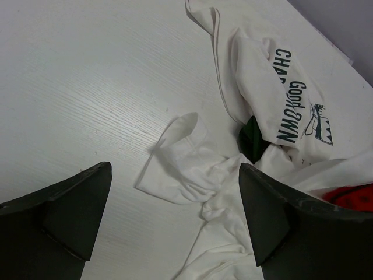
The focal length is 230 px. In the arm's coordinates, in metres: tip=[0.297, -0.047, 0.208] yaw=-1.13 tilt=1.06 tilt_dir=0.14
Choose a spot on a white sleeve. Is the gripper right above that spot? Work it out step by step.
White sleeve: at (181, 166)
Where the gripper would land: (116, 166)
Error right in the image ≈ 0.082 m
Error up in the image ≈ 0.000 m
Image right, in the arm's axes = (cos(yaw), sin(yaw)) = (cos(-1.13), sin(-1.13)) = (0.427, -0.904)
Image up, in the arm's axes = (-sin(yaw), cos(yaw)) = (0.904, 0.427)
Move = error right × image right + error up × image up = 0.082 × (0.427, -0.904) + 0.000 × (0.904, 0.427) = (0.035, -0.074) m
Goal = tip + move = (0.297, -0.047) + (0.035, -0.074) = (0.332, -0.121) m
Distance to move = √(0.035² + (-0.074)²) = 0.082 m
Lined up (within 0.02 m)? 0.082 ≥ 0.02, so no
